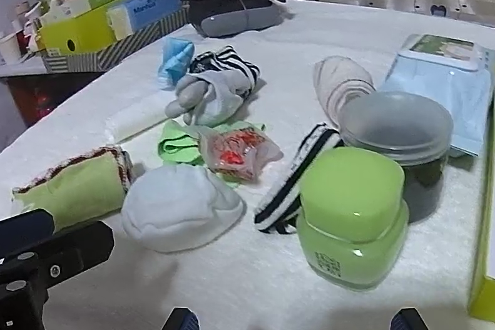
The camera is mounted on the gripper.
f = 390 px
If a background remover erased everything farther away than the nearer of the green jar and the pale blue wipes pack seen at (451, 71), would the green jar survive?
Yes.

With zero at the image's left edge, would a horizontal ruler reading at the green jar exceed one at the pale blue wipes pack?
No.

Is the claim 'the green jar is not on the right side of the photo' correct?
No.

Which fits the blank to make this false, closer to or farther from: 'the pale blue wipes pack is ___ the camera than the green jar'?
Closer to.

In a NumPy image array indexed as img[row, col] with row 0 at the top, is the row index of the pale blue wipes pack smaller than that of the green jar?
Yes.

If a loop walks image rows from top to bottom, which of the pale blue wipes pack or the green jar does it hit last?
The green jar.

